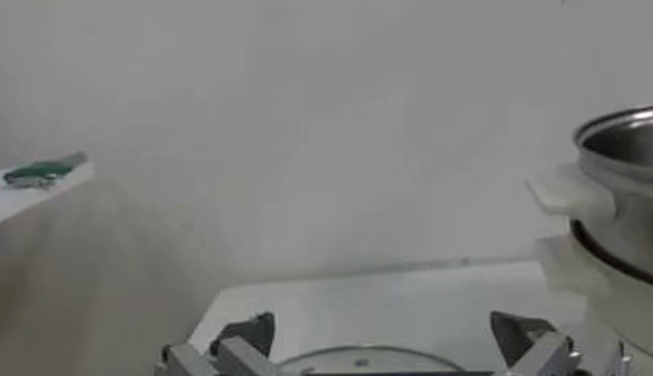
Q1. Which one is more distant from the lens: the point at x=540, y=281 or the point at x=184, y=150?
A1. point at x=184, y=150

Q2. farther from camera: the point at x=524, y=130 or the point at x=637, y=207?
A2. point at x=524, y=130

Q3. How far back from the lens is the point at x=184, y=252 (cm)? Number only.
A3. 78.3

